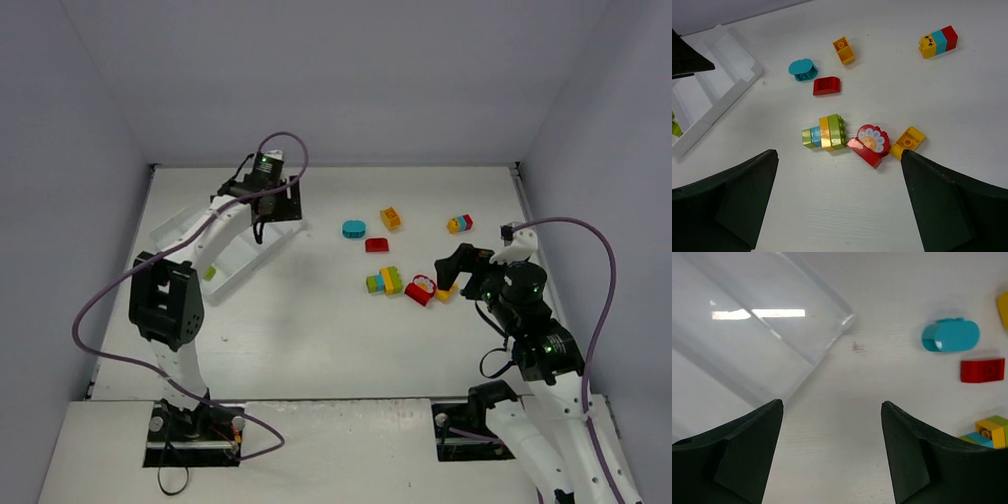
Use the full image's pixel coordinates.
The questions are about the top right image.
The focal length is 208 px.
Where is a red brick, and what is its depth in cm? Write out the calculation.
Position in the image: (826, 85)
Edges: (813, 87), (840, 83)
Span in the image = √((840 − 813)² + (87 − 83)²) = 27 px
Actual span ≈ 5.9 cm
Depth = focal length × actual span / span in the image = 208 × 5.9 / 27 = 45.5 cm
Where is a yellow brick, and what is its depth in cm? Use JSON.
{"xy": [908, 141], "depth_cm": 35.8}
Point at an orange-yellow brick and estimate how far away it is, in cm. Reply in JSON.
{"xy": [844, 50], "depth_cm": 43.6}
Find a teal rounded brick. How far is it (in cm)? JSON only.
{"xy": [802, 69], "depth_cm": 47.0}
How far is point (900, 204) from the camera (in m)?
0.342
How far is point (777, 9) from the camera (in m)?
0.635
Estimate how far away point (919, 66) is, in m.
0.412
